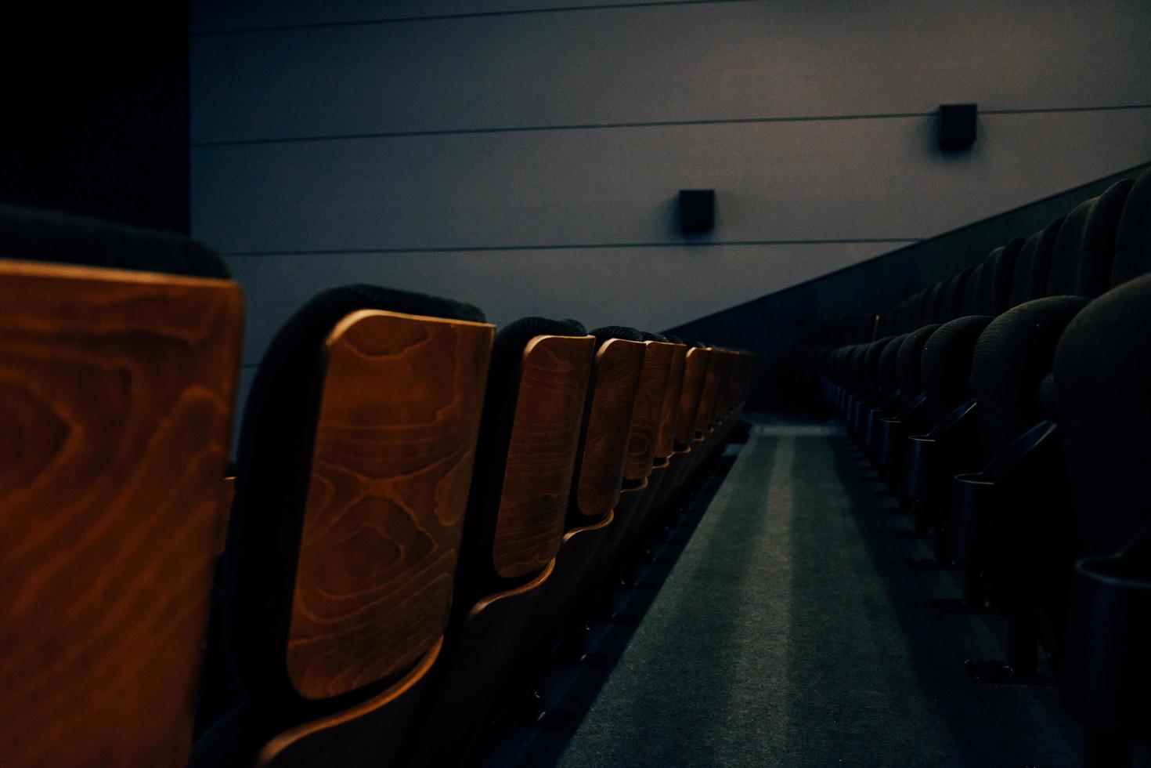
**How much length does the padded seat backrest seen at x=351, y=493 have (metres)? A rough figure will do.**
~0.6 meters

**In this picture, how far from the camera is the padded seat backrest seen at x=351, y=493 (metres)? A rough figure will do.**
~1.8 meters

